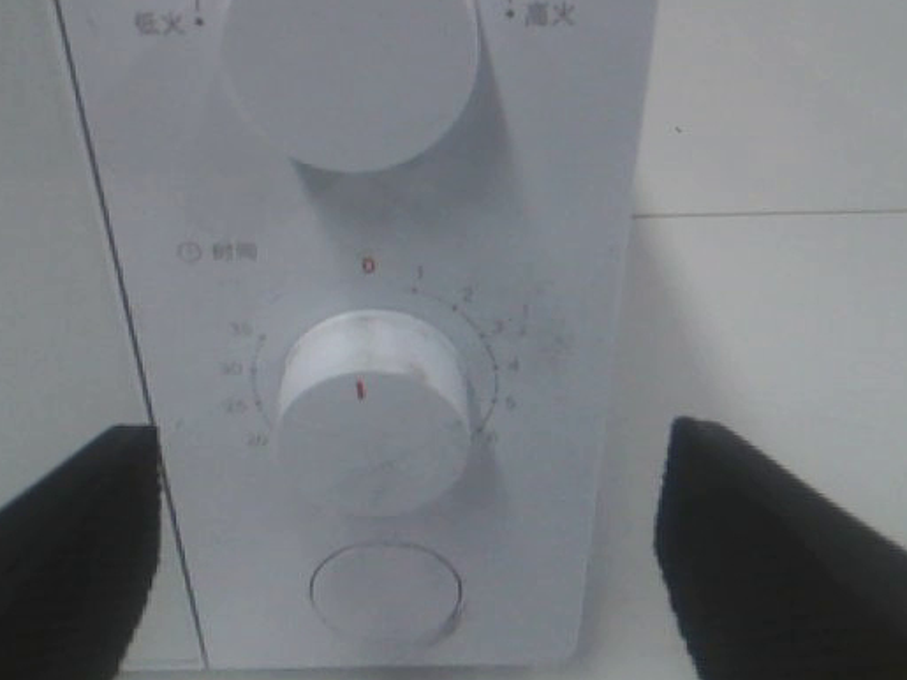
**Question:** Determine how far the end effector tips are from the round button at column 384, row 592.
a: 0.321m b: 0.096m c: 0.176m
**Answer:** b

